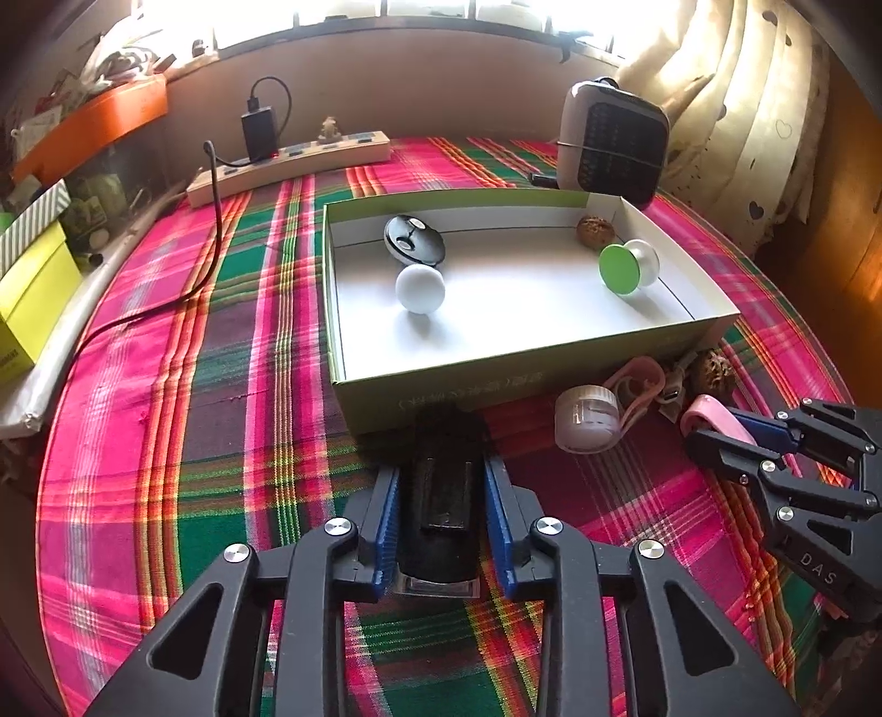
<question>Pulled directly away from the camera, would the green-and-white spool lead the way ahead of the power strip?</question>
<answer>no</answer>
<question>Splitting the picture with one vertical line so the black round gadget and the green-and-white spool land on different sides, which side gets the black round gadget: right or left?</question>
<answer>left</answer>
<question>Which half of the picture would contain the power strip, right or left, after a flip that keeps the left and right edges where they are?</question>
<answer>left</answer>
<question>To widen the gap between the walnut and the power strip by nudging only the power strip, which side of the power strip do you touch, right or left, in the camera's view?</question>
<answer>right</answer>
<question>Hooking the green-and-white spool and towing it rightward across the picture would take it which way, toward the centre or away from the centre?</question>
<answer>away from the centre</answer>
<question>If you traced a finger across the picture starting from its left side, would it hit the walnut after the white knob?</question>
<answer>yes</answer>
